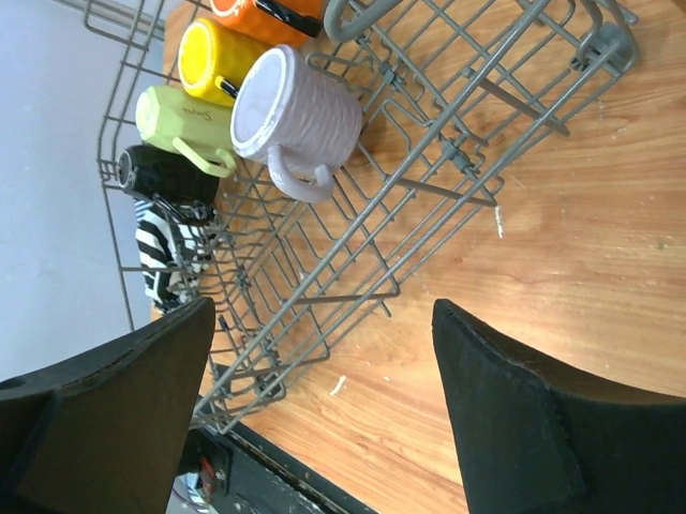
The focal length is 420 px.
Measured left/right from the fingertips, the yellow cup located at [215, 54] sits 122 millimetres left.
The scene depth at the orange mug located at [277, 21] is 418 millimetres.
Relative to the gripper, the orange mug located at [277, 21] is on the left.
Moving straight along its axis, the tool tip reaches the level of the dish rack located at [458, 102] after 90 millimetres.
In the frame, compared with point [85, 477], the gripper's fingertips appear higher.
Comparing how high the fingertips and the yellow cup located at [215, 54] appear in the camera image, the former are lower.
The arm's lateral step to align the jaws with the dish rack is 59 millimetres right.
